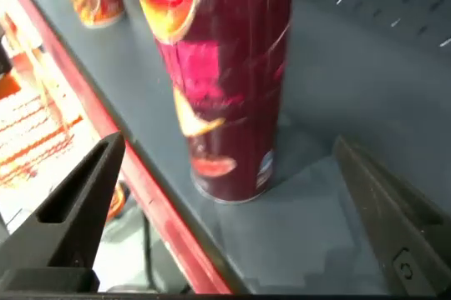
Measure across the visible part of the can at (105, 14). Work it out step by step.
Actual size ≈ 6.1 cm
Opposite edges: (78, 14), (123, 14)
Apparent size = 123 − 78 = 45 px
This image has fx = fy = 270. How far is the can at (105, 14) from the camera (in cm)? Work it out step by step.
Distance = focal length × actual size / apparent size = 270 × 6.1 / 45 = 36.6 cm
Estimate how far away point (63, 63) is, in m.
0.362
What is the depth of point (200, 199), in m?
0.216
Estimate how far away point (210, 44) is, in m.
0.103
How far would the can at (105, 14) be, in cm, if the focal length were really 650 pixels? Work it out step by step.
Distance = focal length × actual size / apparent size = 650 × 6.1 / 45 = 88.1 cm
